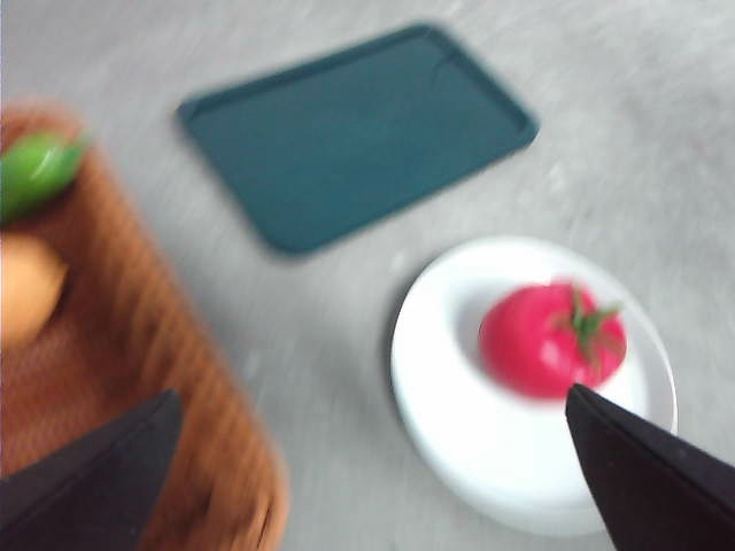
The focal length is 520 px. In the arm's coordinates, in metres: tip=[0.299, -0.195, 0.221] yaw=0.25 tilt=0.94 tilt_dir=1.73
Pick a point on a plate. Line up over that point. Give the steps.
Plate: pixel (436, 380)
Where the gripper would land: (334, 525)
Offset right in the picture: about 0.061 m
Offset up in the picture: about 0.084 m
Picture right, in the arm's axes = (cos(yaw), sin(yaw)) = (cos(0.25), sin(0.25)) = (0.969, 0.247)
Picture up, in the arm's axes = (-sin(yaw), cos(yaw)) = (-0.247, 0.969)
Move = offset right * picture right + offset up * picture up = 0.061 * (0.969, 0.247) + 0.084 * (-0.247, 0.969) = (0.038, 0.096) m
Goal = tip + move = (0.299, -0.195) + (0.038, 0.096) = (0.337, -0.099) m
Length of the move = sqrt(0.038^2 + 0.096^2) = 0.103 m
Lined up to begin with (within 0.02 m)? 0.103 >= 0.02, so no
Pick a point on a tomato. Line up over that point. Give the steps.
Tomato: pixel (550, 340)
Where the gripper would land: (334, 525)
Offset right in the picture: about 0.110 m
Offset up in the picture: about 0.084 m
Picture right, in the arm's axes = (cos(yaw), sin(yaw)) = (cos(0.25), sin(0.25)) = (0.969, 0.247)
Picture up, in the arm's axes = (-sin(yaw), cos(yaw)) = (-0.247, 0.969)
Move = offset right * picture right + offset up * picture up = 0.110 * (0.969, 0.247) + 0.084 * (-0.247, 0.969) = (0.086, 0.109) m
Goal = tip + move = (0.299, -0.195) + (0.086, 0.109) = (0.385, -0.086) m
Length of the move = sqrt(0.086^2 + 0.109^2) = 0.139 m
Lined up to begin with (within 0.02 m)? 0.139 >= 0.02, so no
